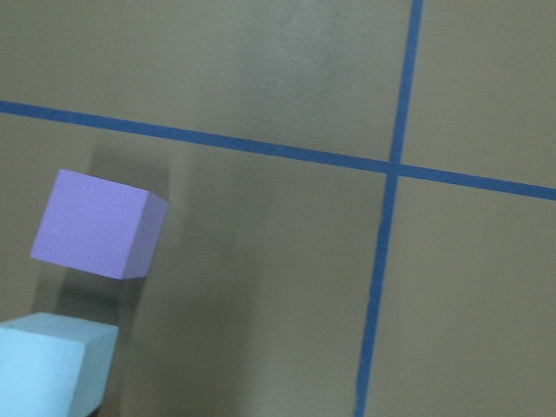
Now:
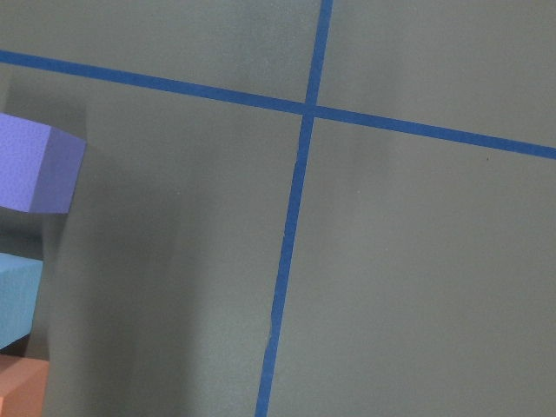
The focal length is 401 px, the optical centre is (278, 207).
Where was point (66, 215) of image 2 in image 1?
[145, 278]
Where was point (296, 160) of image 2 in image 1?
[381, 220]
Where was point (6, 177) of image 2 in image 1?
[100, 243]
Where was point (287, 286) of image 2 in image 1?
[374, 355]
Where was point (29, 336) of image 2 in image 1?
[100, 407]
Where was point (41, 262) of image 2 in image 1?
[117, 328]
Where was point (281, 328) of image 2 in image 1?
[369, 403]
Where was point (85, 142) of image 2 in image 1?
[167, 202]
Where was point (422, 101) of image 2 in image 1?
[508, 159]
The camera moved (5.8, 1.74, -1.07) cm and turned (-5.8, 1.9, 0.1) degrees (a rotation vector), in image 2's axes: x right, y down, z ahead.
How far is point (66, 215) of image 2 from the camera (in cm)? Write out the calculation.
Same point in image 1: (145, 278)
Lens distortion: small
With the camera's turn undone = (145, 278) rotated by (5.8, -1.9, -0.1) degrees = (132, 238)
Shift in x = 132 − 66 = 66 px
Pixels from centre = 132 − 278 = -146 px
Depth = (focal length × move right − pixels from centre × move ahead) ÷ shift = (401 × 5.8 − (-146) × (-1.07)) ÷ 66 = (2325.8 − 156.22) ÷ 66 = 2169.58 ÷ 66 = 32.9 cm
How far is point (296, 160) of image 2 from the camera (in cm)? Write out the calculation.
Same point in image 1: (381, 220)
Lens distortion: small
With the camera's turn undone = (381, 220) rotated by (5.8, -1.9, -0.1) degrees = (367, 179)
Shift in x = 367 − 296 = 71 px
Pixels from centre = 367 − 278 = 89 px
Depth = (focal length × move right − pixels from centre × move ahead) ÷ shift = (401 × 5.8 − 89 × (-1.07)) ÷ 71 = (2325.8 − (-95.23)) ÷ 71 = 2421.03 ÷ 71 = 34.1 cm
